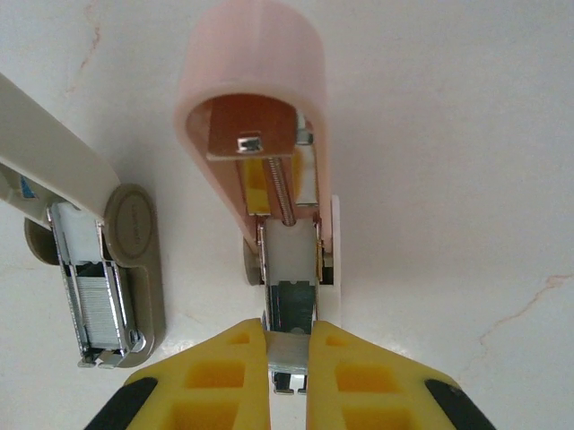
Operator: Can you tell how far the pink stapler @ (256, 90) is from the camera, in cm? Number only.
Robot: 5
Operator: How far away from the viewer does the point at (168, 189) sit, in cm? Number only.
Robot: 12
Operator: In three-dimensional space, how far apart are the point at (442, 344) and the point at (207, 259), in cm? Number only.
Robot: 8
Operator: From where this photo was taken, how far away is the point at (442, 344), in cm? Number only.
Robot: 12
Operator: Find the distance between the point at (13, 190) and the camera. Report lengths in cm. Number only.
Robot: 9
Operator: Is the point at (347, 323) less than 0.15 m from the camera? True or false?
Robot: True
